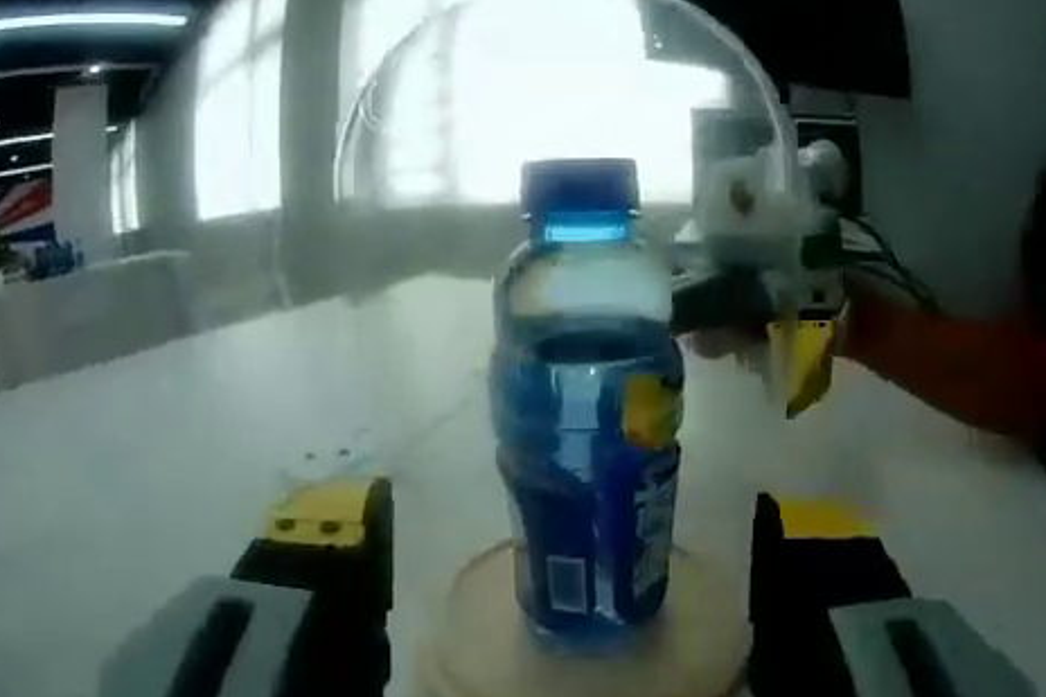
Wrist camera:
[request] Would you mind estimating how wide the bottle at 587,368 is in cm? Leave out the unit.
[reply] 6
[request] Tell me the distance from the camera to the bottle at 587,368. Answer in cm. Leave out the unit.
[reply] 14
